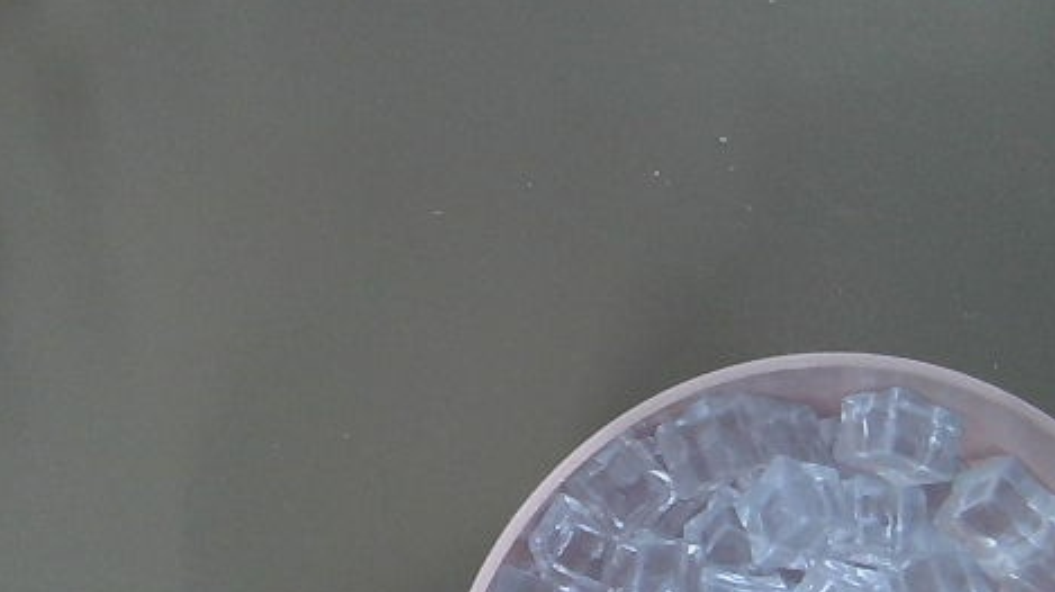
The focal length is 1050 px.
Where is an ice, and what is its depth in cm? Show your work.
Pixel: (903, 437)
Edges: (837, 435), (961, 435)
Size in the image = 961 − 837 = 124 px
Physical size ≈ 3.2 cm
Depth = focal length × physical size / size in the image = 1050 × 3.2 / 124 = 27.1 cm
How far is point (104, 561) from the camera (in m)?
0.35
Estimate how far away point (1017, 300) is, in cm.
35.6
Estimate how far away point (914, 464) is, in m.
0.28
